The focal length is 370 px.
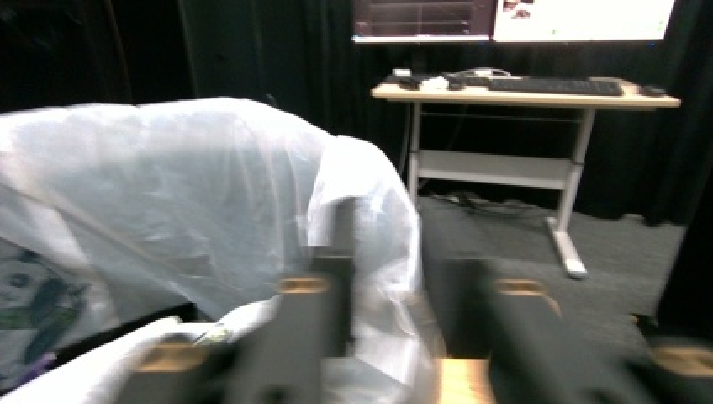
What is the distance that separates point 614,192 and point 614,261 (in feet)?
1.456

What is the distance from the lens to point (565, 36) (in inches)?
55.98

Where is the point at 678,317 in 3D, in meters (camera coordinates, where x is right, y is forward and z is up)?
(0.991, 1.115, -0.355)

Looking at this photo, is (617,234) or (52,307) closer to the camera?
(52,307)

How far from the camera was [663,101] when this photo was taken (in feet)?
3.745

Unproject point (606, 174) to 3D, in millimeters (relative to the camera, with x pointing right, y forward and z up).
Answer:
(1251, 1813, 137)

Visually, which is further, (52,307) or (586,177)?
(586,177)

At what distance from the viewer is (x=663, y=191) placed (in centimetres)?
176.3

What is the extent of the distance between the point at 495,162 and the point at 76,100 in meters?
1.723

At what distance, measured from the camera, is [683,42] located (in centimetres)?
152.5

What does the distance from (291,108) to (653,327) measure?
65.83 inches

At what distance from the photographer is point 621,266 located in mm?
1548

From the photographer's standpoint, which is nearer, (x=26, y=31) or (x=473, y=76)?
(x=26, y=31)

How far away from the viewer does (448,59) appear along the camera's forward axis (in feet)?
5.870

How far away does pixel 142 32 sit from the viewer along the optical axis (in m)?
1.277

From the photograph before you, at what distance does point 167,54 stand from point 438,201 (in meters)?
1.517

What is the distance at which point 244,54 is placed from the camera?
1444 mm
